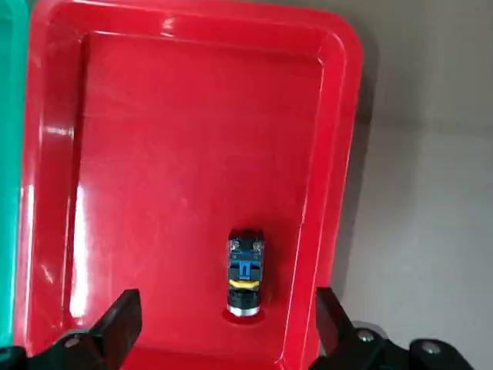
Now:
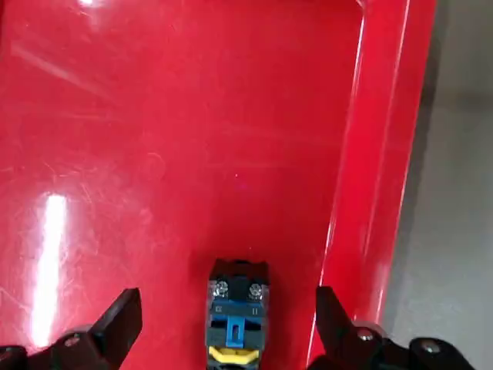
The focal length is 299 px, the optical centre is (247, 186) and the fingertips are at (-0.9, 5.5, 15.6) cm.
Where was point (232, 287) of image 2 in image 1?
[242, 244]
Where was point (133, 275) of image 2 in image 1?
[177, 241]
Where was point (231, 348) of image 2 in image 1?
[242, 279]
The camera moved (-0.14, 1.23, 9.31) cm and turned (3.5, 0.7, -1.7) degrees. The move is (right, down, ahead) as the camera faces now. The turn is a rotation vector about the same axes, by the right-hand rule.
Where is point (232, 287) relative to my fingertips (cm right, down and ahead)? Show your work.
Match in image 1: (242, 244)
Lens distortion: small
Without the rotation = (242, 244) rotated by (-3.5, -0.7, 1.7) degrees = (236, 263)
Disparity in y = 263 - 287 = -24 px
Pixels from centre = 263 - 186 = 77 px
Depth = (focal length × move down - pixels from centre × move ahead) / disparity = (299 × 1.23 - 77 × 9.31) / (-24) = (367.77 - 716.87) / (-24) = -349.1 / (-24) = 14.5 cm
Right of the camera = (x - centre x) × depth / focal length = (232 - 247) × 14.5 / 299 = -0.7 cm
Down from the camera = (y - centre y) × depth / focal length = (287 - 186) × 14.5 / 299 = 4.9 cm
Offset = (right, down, depth) - fingertips = (-0.7, 4.9, 14.5) - (-0.9, 5.5, 15.6) = (0.2, -0.6, -1.1) cm
Is that point where the fingertips would close? yes
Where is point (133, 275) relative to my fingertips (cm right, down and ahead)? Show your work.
Match in image 1: (177, 241)
Lens distortion: small
Without the rotation = (177, 241) rotated by (-3.5, -0.7, 1.7) degrees = (170, 258)
Disparity in x = 170 - 133 = 37 px
Pixels from centre = 170 - 247 = -77 px
Depth = (focal length × move right - pixels from centre × move ahead) / disparity = (299 × (-0.14) - (-77) × 9.31) / 37 = (-41.86 - (-716.87)) / 37 = 675.01 / 37 = 18.2 cm
Right of the camera = (x - centre x) × depth / focal length = (133 - 247) × 18.2 / 299 = -6.9 cm
Down from the camera = (y - centre y) × depth / focal length = (275 - 186) × 18.2 / 299 = 5.4 cm
Offset = (right, down, depth) - fingertips = (-6.9, 5.4, 18.2) - (-0.9, 5.5, 15.6) = (-6.0, -0.1, 2.6) cm
Is that point where the fingertips would close? no
